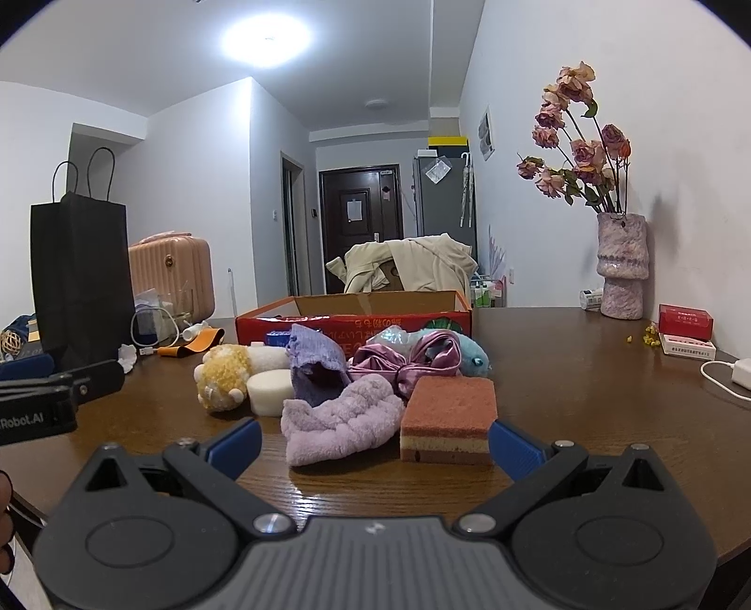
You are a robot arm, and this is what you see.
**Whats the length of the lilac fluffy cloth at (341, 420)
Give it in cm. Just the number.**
9.8

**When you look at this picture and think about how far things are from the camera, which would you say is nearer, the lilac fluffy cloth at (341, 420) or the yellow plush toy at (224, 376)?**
lilac fluffy cloth

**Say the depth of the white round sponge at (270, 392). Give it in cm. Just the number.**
32.4

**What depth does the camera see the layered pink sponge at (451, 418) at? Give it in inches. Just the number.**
9.6

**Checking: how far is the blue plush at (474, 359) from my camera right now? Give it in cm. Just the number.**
35.3

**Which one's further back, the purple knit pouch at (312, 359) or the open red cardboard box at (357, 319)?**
open red cardboard box

